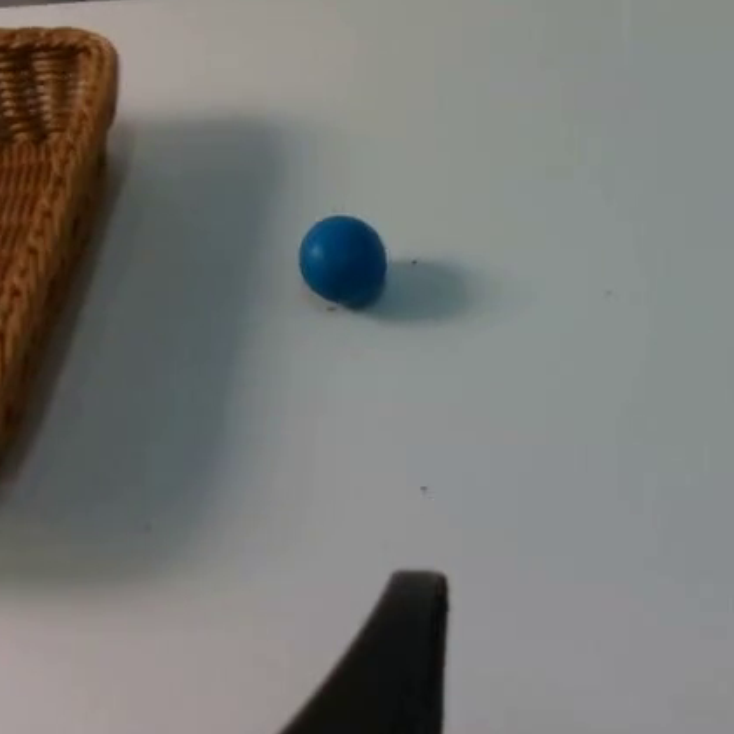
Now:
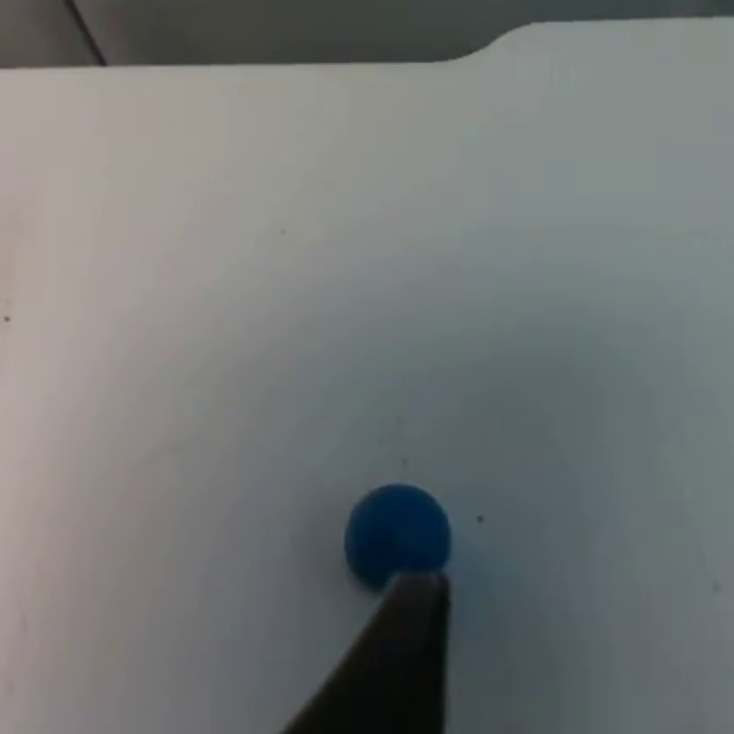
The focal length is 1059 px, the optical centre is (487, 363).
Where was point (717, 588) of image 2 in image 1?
[613, 288]
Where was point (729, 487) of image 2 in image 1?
[621, 227]
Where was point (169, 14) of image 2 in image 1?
out of view
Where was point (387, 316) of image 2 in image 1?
[334, 138]
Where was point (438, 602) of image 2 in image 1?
on the gripper
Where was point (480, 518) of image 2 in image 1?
[415, 258]
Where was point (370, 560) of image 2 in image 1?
[321, 258]
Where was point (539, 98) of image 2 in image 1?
[460, 1]
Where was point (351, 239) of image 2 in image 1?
[303, 92]
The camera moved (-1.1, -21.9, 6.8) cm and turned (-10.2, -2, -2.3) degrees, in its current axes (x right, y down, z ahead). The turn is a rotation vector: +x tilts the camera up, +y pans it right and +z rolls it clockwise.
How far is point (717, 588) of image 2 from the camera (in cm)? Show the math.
In image 1: (613, 288)
Lens distortion: small
Corrected for the turn = (613, 288) rotated by (10.2, 2, 2.3) degrees = (662, 99)
Disparity in y = 99 - 588 = -489 px
Pixels from centre = 99 - 363 = -264 px
Depth = (focal length × move down - pixels from centre × move ahead) / disparity = (1059 × (-21.9) - (-264) × 6.8) / (-489) = (-23192.1 - (-1795.2)) / (-489) = -21396.9 / (-489) = 43.8 cm
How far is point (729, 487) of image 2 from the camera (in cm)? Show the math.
In image 1: (621, 227)
Lens distortion: small
Corrected for the turn = (621, 227) rotated by (10.2, 2, 2.3) degrees = (674, 34)
Disparity in y = 34 - 487 = -453 px
Pixels from centre = 34 - 363 = -329 px
Depth = (focal length × move down - pixels from centre × move ahead) / disparity = (1059 × (-21.9) - (-329) × 6.8) / (-453) = (-23192.1 - (-2237.2)) / (-453) = -20954.9 / (-453) = 46.3 cm
